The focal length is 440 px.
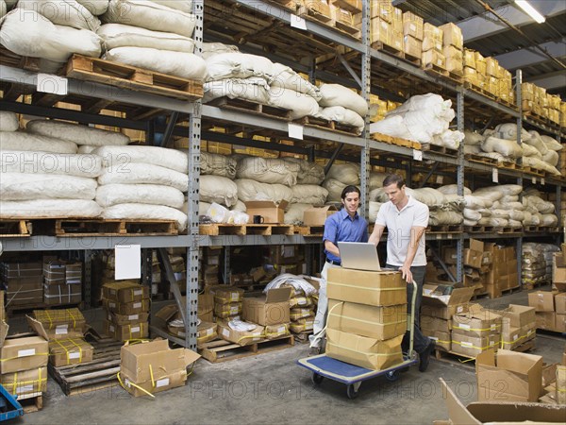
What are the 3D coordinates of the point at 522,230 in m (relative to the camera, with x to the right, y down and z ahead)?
(5.61, 0.43, 10.41)

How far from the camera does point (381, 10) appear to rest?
6.61 m

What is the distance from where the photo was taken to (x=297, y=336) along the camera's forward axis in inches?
226

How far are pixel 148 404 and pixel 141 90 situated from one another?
2.80 meters

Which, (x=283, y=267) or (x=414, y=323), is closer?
(x=414, y=323)

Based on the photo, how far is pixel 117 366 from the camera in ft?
13.8

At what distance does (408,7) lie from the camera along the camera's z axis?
10594 mm

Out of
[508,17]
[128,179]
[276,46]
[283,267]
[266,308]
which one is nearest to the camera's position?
[128,179]

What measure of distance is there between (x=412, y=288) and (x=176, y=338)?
2647 mm

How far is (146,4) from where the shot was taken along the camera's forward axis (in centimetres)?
415

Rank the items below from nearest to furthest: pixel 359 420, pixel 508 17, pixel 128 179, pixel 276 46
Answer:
pixel 359 420 < pixel 128 179 < pixel 276 46 < pixel 508 17

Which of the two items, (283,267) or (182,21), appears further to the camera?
(283,267)

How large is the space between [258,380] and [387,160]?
236 inches

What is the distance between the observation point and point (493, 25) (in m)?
10.6

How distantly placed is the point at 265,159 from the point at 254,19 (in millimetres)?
1760

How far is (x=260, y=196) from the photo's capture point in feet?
18.9

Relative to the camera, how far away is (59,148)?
13.0ft

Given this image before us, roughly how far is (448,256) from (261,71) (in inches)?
229

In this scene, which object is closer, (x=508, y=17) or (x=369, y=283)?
(x=369, y=283)

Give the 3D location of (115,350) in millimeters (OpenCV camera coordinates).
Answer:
(-1743, 1439, 4621)

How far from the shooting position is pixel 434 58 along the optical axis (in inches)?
294

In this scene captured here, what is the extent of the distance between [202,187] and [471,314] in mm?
3507

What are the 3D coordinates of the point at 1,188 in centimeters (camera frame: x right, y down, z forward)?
(-219, -19, 346)
